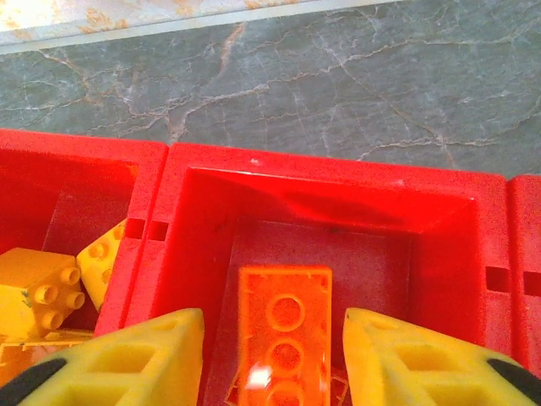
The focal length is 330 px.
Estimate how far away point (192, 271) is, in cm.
13.6
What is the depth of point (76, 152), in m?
0.133
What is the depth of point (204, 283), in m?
0.153
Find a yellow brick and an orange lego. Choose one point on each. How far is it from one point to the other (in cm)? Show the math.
Yellow brick: pixel (40, 288), depth: about 15.9 cm
Orange lego: pixel (284, 300), depth: about 11.3 cm
Gap across the image: about 11.8 cm
Depth gap = 15.9 - 11.3 = 4.6 cm
Straight-line distance = sqrt(gap across the image^2 + depth gap^2) = sqrt(11.8^2 + 4.6^2) = 12.7 cm
